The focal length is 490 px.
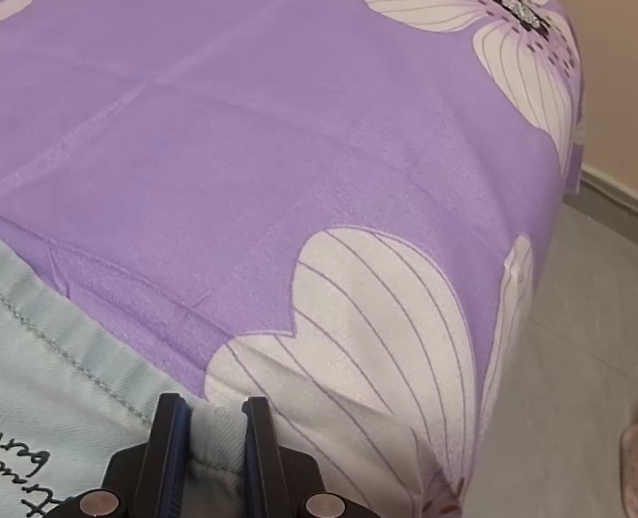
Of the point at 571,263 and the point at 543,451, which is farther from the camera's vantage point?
the point at 571,263

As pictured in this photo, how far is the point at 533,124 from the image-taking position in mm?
203

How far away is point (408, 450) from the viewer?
11.5 centimetres

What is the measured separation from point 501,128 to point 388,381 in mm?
123

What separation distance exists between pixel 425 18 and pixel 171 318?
20.4 centimetres

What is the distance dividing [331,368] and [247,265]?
0.119 ft

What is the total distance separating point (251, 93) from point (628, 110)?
776 mm

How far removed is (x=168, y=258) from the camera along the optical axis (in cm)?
13.1

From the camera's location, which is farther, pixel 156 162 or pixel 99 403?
pixel 156 162

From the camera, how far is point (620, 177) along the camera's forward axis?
2.530 feet

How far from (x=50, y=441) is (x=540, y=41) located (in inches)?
12.08

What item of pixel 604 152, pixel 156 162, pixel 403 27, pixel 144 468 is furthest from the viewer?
pixel 604 152

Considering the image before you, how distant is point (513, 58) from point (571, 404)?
0.559 meters

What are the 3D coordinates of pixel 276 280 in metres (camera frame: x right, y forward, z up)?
(-0.011, 0.130, -0.006)

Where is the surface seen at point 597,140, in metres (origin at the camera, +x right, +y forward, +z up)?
(0.499, 0.755, 0.210)

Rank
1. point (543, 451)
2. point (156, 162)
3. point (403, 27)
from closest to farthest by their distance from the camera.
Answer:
point (156, 162), point (403, 27), point (543, 451)

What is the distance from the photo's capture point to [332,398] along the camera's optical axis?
0.376 ft

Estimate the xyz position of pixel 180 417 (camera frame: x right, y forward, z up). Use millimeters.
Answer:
(-29, 98, -34)

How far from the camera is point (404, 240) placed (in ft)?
0.476

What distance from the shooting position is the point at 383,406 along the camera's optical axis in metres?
0.117

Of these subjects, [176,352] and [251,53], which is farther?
[251,53]

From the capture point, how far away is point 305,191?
151mm

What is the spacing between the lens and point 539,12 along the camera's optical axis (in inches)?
11.30
